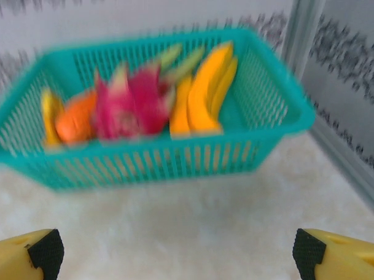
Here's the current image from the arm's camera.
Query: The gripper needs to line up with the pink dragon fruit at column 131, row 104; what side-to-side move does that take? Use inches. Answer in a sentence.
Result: For the fingers to line up with the pink dragon fruit at column 131, row 104, the hand should shift 2.2 in to the left.
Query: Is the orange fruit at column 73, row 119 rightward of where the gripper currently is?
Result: no
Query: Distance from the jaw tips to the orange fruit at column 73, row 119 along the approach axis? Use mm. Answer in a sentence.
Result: The approach depth from the fingertips to the orange fruit at column 73, row 119 is about 254 mm.
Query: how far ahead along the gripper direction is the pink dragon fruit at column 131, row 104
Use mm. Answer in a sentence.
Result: For the fingertips to be even with the pink dragon fruit at column 131, row 104, the arm must advance 216 mm.
